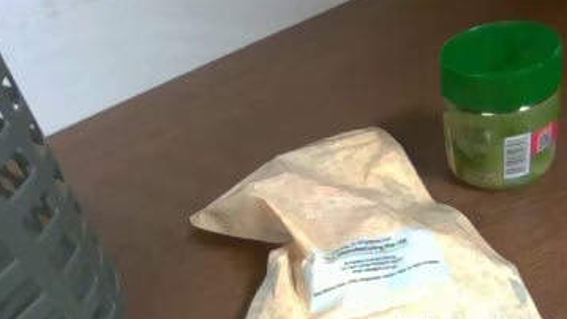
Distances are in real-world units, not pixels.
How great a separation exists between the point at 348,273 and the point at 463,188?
5.13 inches

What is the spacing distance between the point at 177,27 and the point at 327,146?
12.03 inches

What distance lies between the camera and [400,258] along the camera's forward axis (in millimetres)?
255

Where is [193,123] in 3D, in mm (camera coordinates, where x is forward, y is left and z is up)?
(517, 89, 34)

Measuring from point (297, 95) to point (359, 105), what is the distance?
7.3 cm

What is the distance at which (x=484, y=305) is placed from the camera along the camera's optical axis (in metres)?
0.25

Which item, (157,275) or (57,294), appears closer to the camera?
(57,294)

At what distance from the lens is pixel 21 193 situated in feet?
0.71

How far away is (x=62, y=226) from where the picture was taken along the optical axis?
241mm

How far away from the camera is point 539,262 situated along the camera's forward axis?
275mm

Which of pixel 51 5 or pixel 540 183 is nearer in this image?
pixel 540 183

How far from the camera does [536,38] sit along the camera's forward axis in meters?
0.30

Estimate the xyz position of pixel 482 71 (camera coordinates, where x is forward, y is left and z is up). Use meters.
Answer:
(0.303, -0.116, 0.051)

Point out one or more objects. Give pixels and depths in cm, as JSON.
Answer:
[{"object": "small green-lidded jar", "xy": [501, 105], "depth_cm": 28.7}]

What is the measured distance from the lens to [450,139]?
32.7cm

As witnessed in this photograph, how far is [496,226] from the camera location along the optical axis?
0.996ft

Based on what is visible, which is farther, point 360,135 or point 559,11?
point 559,11

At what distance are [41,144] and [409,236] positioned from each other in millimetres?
184
